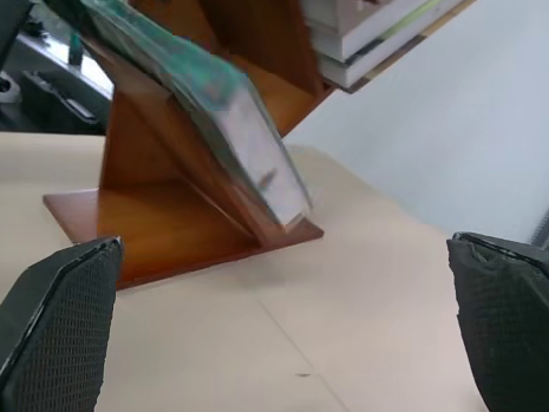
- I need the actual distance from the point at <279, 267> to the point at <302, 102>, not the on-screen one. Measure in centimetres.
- It comes to 16.5 cm.
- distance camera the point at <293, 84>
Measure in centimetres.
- About 46.3 cm from the camera.
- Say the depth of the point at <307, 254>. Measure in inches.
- It's 20.0 in away.
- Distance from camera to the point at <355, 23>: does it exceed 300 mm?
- yes
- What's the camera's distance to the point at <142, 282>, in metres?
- Approximately 0.385 m.
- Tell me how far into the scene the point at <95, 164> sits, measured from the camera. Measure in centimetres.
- That's 55.8 cm.
